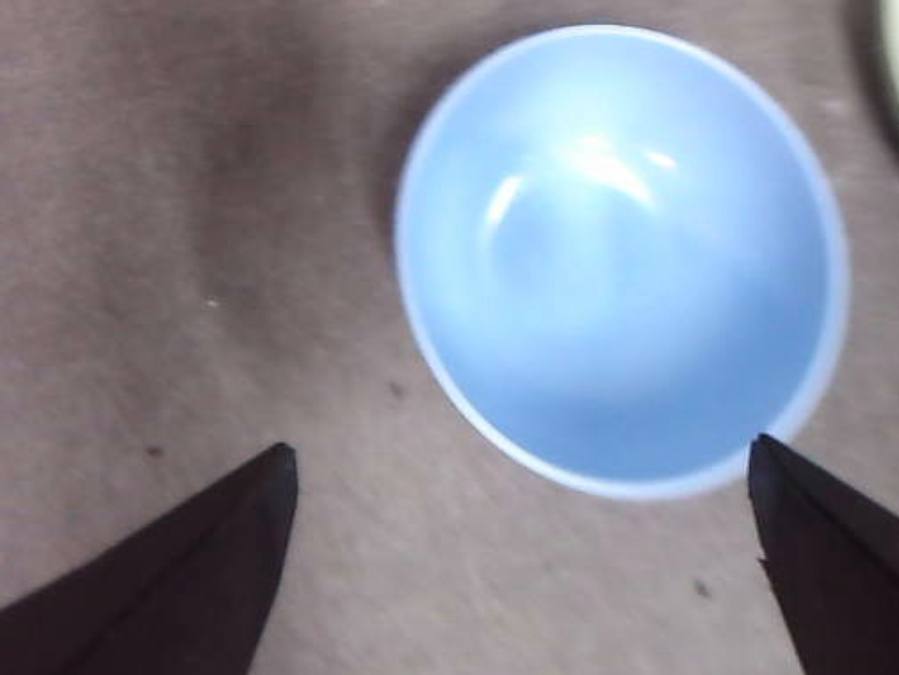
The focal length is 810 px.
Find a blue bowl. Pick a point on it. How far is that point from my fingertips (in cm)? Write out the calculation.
Where the fingertips would meet: pixel (532, 462), depth ≈ 12.3 cm
Blue bowl: pixel (622, 241), depth ≈ 28.0 cm
Forward = object depth - fingertip depth = 28.0 - 12.3 = 15.7 cm
Right of the fingertips ≈ 3.2 cm
Down from the fingertips ≈ -3.9 cm
Total distance = √(forward² + right² + down²) = √(15.7² + 3.2² + (-3.9)²) = 16.5 cm
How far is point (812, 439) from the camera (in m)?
0.298
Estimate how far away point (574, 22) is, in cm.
30.2
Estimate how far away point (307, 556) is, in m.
0.250
